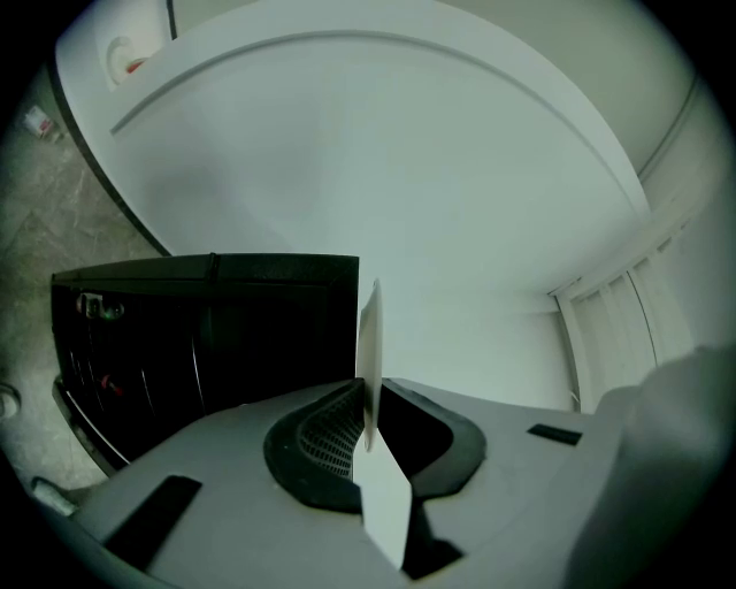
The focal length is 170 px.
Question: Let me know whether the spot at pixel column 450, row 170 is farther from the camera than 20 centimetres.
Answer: Yes

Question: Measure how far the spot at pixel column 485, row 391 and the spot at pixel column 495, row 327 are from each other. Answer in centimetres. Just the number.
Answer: 39

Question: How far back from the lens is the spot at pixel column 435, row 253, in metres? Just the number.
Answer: 0.70

